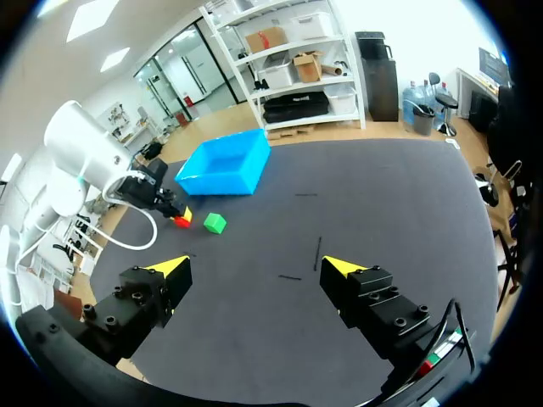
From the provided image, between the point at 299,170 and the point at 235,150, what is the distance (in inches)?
8.50

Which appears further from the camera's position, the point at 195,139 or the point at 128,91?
the point at 128,91

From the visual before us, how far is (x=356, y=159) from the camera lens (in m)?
0.352

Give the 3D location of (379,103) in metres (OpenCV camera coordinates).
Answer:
(1.181, -0.954, 1.333)

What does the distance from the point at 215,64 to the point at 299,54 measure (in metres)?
2.562

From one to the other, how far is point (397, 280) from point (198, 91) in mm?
4534

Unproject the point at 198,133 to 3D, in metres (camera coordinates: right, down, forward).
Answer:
(-1.229, -1.237, 3.154)

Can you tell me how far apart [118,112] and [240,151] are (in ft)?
16.750

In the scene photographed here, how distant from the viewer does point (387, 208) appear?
0.838 feet

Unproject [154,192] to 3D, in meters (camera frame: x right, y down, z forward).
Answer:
(-0.212, -0.010, 0.312)

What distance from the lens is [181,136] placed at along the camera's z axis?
11.702 feet

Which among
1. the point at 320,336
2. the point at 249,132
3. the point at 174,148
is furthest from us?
the point at 174,148

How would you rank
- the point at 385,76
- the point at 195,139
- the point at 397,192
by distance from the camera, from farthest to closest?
the point at 195,139
the point at 385,76
the point at 397,192

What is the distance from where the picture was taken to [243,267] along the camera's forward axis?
29.5 centimetres

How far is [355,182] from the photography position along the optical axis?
31.7cm

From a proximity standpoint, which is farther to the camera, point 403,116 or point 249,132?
point 403,116

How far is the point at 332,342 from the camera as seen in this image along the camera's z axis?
0.163 metres

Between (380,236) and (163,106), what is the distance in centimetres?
495.5

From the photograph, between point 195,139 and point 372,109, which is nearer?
point 372,109

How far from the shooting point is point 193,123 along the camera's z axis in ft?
12.746

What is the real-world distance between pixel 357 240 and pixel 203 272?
0.284m

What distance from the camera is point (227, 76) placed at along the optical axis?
10.215 feet

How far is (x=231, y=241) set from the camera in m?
0.343
